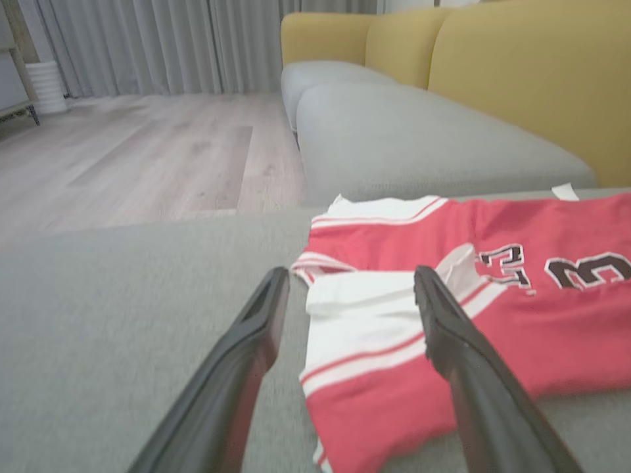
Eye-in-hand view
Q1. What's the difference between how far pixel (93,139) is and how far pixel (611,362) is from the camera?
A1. 1.83 m

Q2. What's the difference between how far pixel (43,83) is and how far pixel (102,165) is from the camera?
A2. 0.83 m

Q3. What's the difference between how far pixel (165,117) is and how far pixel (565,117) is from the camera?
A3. 1.71 m

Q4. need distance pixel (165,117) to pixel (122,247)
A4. 2.43 m

